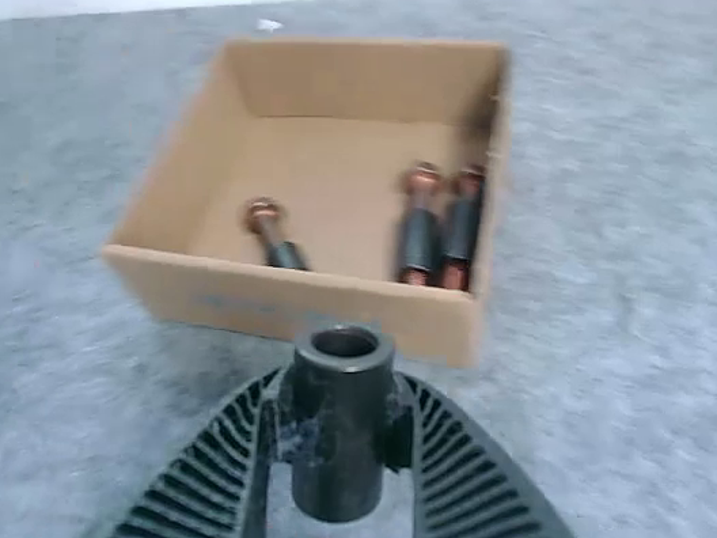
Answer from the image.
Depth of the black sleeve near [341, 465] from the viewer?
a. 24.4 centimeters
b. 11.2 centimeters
b. 11.2 centimeters
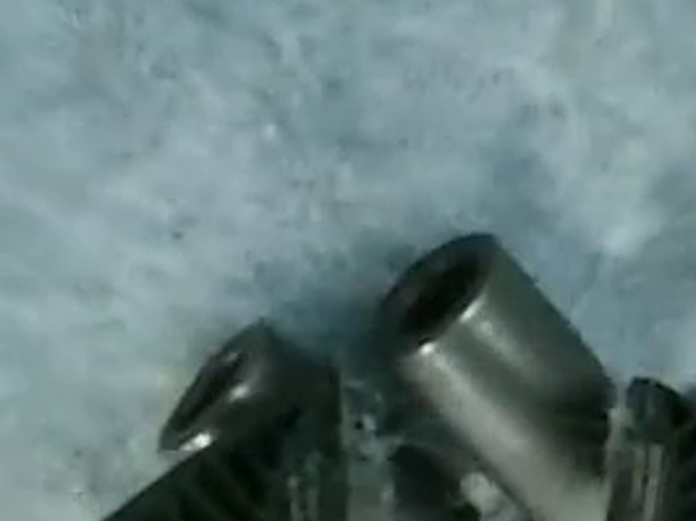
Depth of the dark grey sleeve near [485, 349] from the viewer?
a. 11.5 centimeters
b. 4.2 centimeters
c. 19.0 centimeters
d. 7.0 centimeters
a. 11.5 centimeters
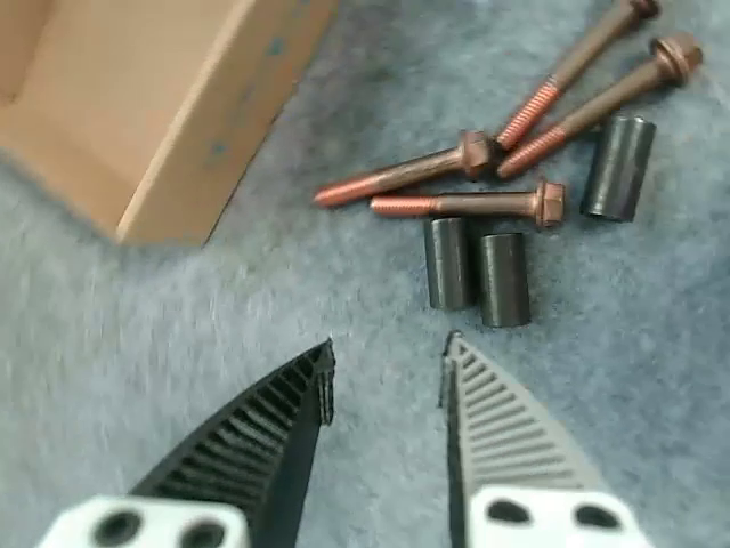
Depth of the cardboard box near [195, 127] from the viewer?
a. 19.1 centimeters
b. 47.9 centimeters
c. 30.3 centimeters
a. 19.1 centimeters
